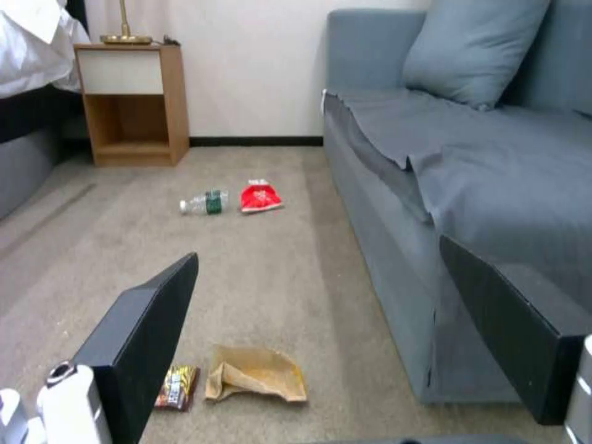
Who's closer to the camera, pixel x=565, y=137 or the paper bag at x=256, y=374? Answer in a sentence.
Pretty sure it's the paper bag at x=256, y=374.
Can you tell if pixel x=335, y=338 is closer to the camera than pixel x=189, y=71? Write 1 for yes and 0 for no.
1
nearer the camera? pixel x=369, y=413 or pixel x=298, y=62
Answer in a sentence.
Pixel x=369, y=413 is the nearer one.
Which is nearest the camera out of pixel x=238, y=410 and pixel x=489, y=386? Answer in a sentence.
Pixel x=489, y=386 is nearer.
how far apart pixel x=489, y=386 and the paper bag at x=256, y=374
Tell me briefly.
Estimated: 36.0 cm.
